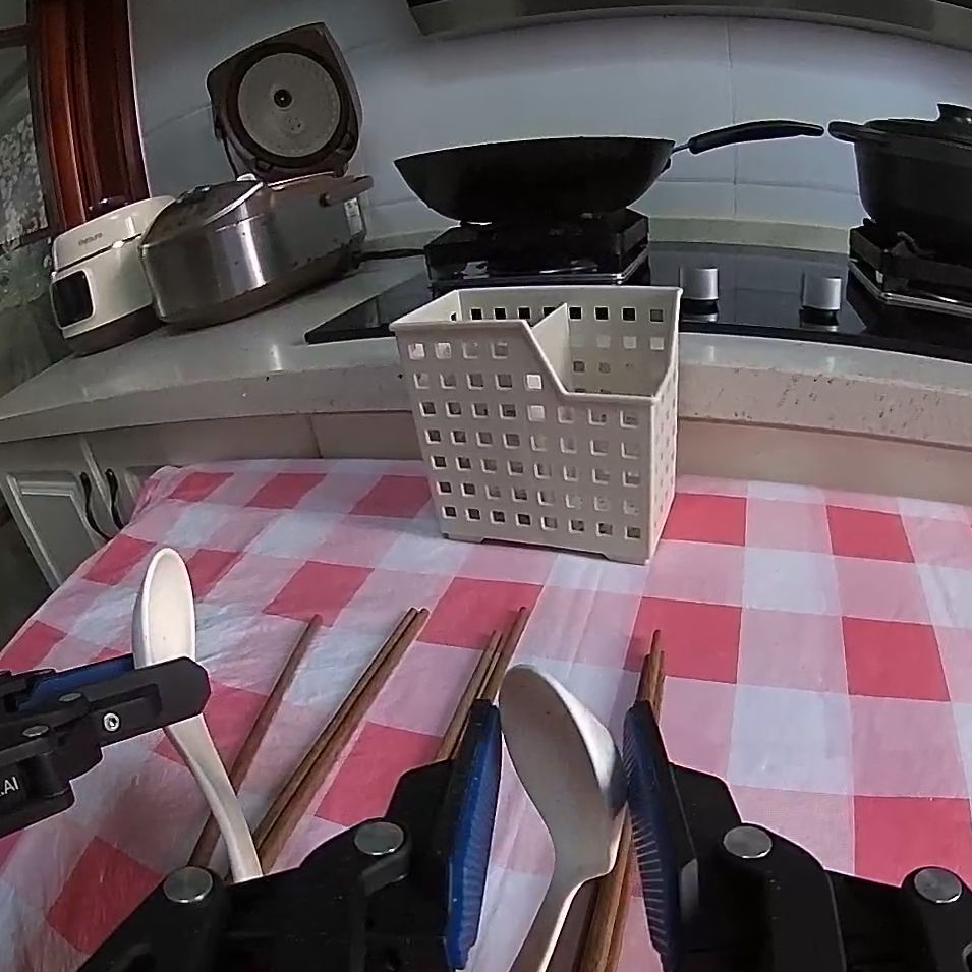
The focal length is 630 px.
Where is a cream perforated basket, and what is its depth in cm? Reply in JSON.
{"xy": [545, 426], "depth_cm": 33.2}
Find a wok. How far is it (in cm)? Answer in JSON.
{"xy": [534, 167], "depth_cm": 48.9}
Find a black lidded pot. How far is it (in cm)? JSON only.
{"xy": [952, 182], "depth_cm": 40.8}
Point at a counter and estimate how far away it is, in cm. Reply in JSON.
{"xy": [860, 396], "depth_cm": 35.9}
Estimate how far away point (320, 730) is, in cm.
28.6
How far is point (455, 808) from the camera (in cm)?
8.8
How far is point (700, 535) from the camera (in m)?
0.390
